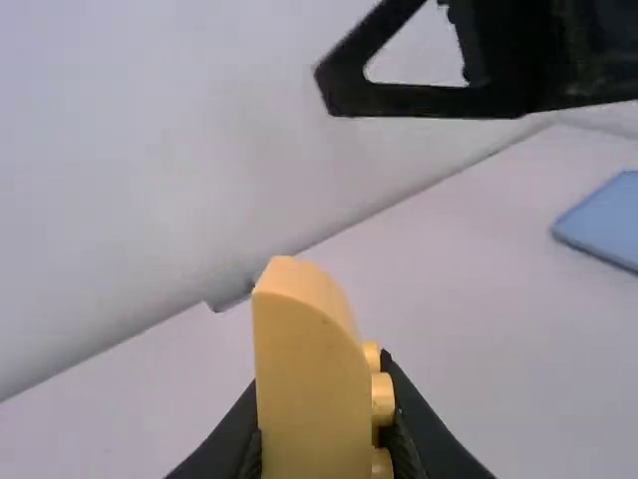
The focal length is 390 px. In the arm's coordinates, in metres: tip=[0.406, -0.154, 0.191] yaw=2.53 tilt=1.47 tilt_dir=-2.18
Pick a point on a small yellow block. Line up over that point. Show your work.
Small yellow block: at (304, 370)
Spot straight below the gripper: (329, 384)
Error right in the picture ≈ -0.003 m
Error up in the picture ≈ -0.019 m (measured parallel to the ground, though from here the point appears above the landing spot)
Picture right, in the arm's axes = (cos(yaw), sin(yaw)) = (cos(2.53), sin(2.53)) = (-0.819, 0.574)
Picture up, in the arm's axes = (-sin(yaw), cos(yaw)) = (-0.574, -0.819)
Move = error right · picture right + error up · picture up = -0.003 · (-0.819, 0.574) + (-0.019) · (-0.574, -0.819) = (0.013, 0.014) m
Target = tip + move = (0.406, -0.154) + (0.013, 0.014) = (0.419, -0.140) m
Distance to move = √(0.013² + 0.014²) = 0.019 m
Lined up before the move (within 0.02 m)? 0.019 < 0.02, so yes
